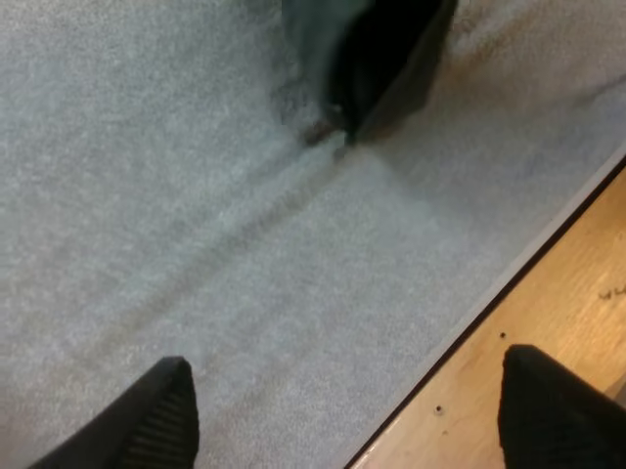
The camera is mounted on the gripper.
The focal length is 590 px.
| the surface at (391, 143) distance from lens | 424mm |
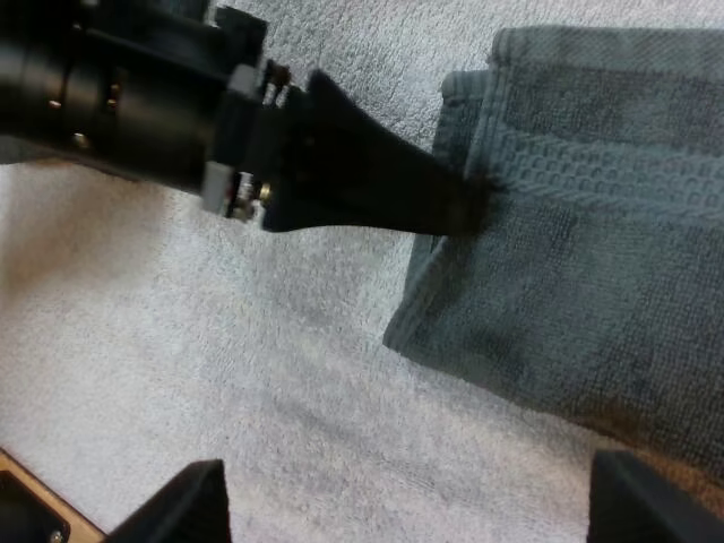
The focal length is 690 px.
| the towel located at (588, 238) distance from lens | 276mm |
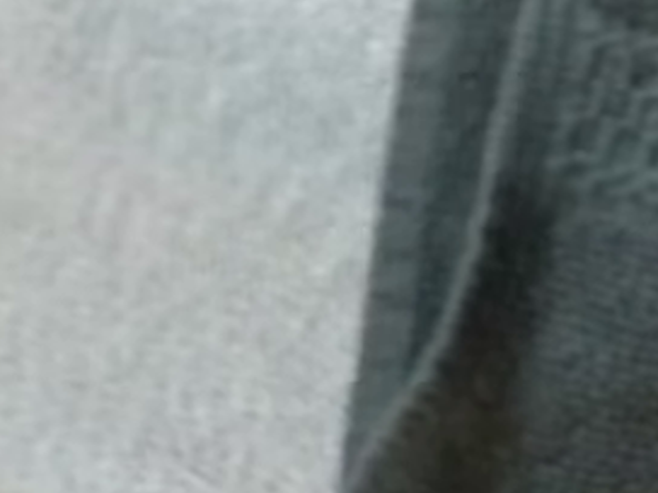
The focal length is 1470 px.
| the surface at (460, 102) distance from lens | 249mm |
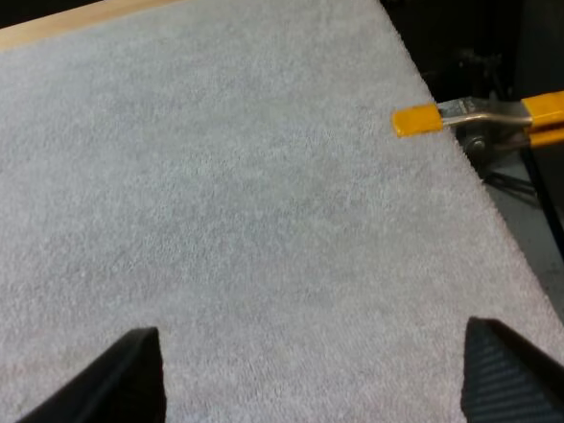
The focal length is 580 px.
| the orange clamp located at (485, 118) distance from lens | 397mm |
